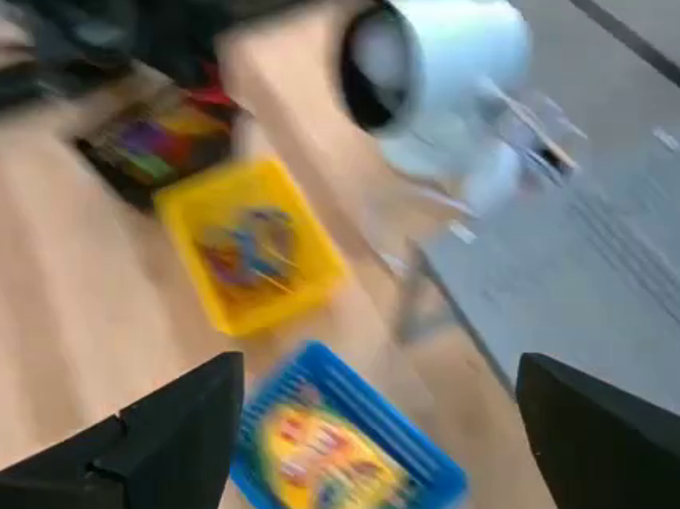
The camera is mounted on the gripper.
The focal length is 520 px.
Which way along the image's horizontal axis does the yellow basket near 201,203 need to go to meet the blue basket near 316,367? Select left or right.
[a] left [b] right
b

In the image, to move the yellow basket near 201,203 to the blue basket near 316,367, is the direction down or up?
[a] down [b] up
a

Hey, if I nudge the gripper 70 centimeters forward, are the fingertips going to end up short of the yellow basket near 201,203?
[a] No [b] Yes
a

Quick check: if the gripper pushes 20 centimeters straight ahead, do the fingertips go beyond the blue basket near 316,367?
[a] No [b] Yes
a

